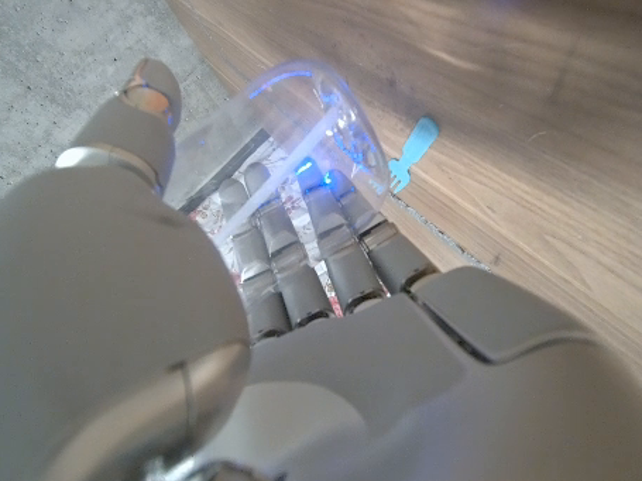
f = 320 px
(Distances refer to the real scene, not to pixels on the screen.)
Q: What's the spatial distance between the spot at pixel (621,279) and the spot at pixel (40,23)?
A: 33.6 inches
Q: Estimate the camera's range to the spot at pixel (78,114).
A: 26.2 inches
Q: What distance is the spot at pixel (436,220) from the camera at?
A: 11.4 inches
Q: quick q: the spot at pixel (553,148) under 2.7 inches from the cam?
A: no
Q: camera to the spot at pixel (40,23) distance pls
A: 21.8 inches
Q: What is the true 3D distance from the spot at pixel (436,220) to the spot at pixel (78,114)?
A: 30.3 inches
